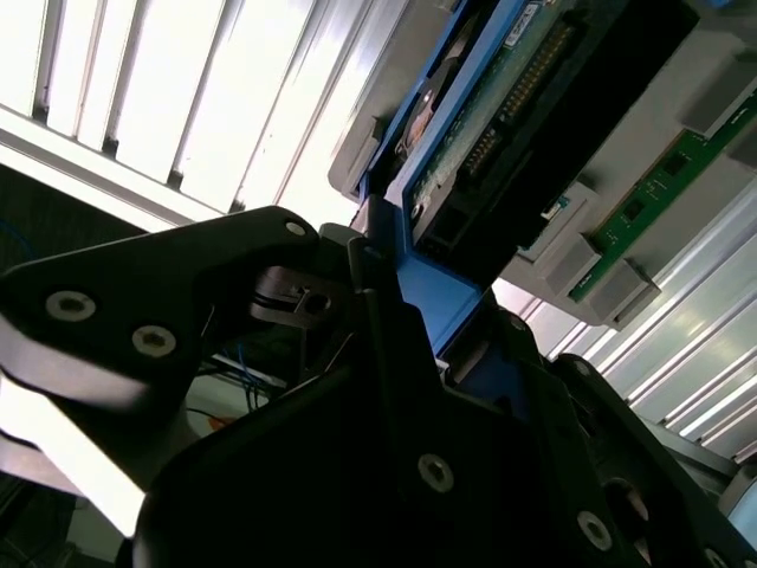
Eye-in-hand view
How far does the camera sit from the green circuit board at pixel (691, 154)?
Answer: about 23 cm
